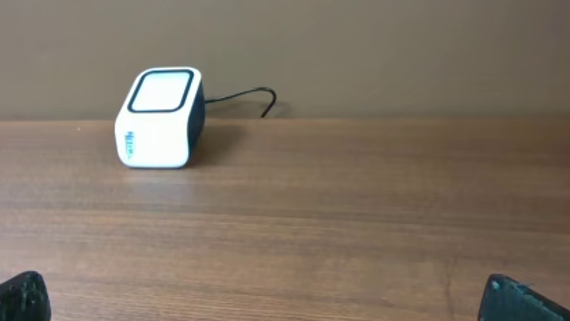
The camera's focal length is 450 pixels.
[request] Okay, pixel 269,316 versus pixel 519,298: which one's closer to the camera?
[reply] pixel 519,298
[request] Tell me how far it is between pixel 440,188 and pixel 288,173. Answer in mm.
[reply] 159 mm
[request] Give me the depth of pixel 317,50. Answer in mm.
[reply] 598 mm
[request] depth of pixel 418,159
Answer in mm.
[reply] 514 mm
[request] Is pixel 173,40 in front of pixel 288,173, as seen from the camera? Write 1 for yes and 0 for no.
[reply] 0
